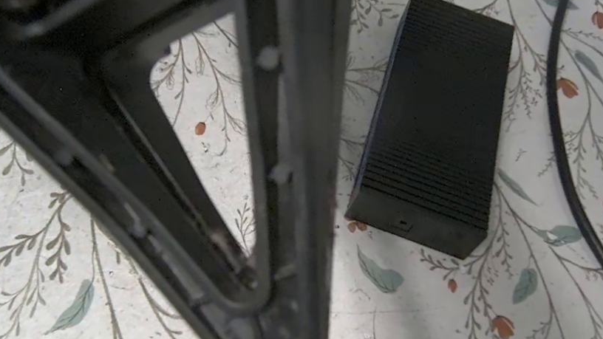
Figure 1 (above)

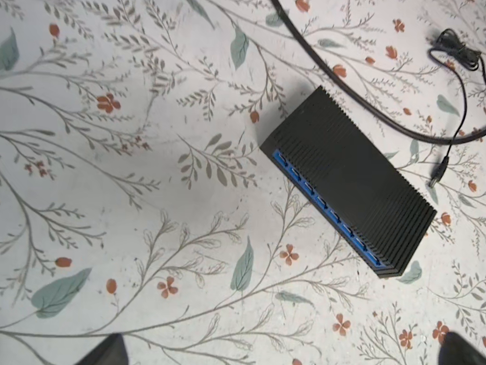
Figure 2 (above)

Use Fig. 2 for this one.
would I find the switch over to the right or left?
right
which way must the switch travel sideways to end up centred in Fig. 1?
left
